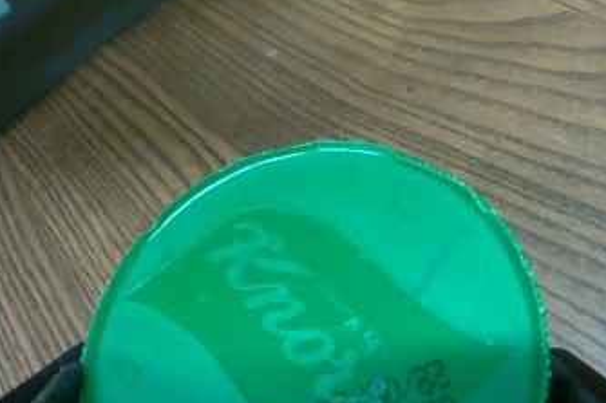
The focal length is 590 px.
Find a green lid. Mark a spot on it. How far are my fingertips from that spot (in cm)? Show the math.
Where the fingertips would meet: at (328, 377), depth ≈ 9.5 cm
Green lid: at (317, 355), depth ≈ 7.6 cm
Ahead = object depth - fingertip depth = 7.6 - 9.5 = -1.9 cm
Right of the fingertips ≈ -0.1 cm
Down from the fingertips ≈ -1.0 cm
Total distance = sqrt(ahead^2 + right^2 + down^2) = sqrt((-1.9)^2 + (-0.1)^2 + (-1.0)^2) = 2.1 cm
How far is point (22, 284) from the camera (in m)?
0.216
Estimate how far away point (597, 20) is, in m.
0.212
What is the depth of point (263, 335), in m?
0.079
